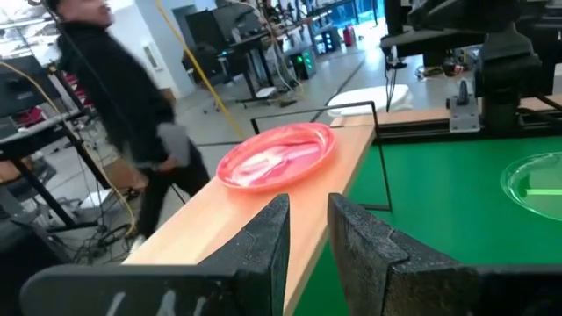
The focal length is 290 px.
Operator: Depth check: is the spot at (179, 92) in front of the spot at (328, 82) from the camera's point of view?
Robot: No
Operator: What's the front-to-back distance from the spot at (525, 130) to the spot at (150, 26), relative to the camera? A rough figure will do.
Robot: ~5.0 metres
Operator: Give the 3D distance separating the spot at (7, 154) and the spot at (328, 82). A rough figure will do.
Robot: ~3.5 metres
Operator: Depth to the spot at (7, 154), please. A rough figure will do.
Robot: ~2.1 metres
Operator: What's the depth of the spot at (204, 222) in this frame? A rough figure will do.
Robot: ~0.3 metres
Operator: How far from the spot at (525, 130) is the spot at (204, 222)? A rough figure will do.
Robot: ~0.6 metres
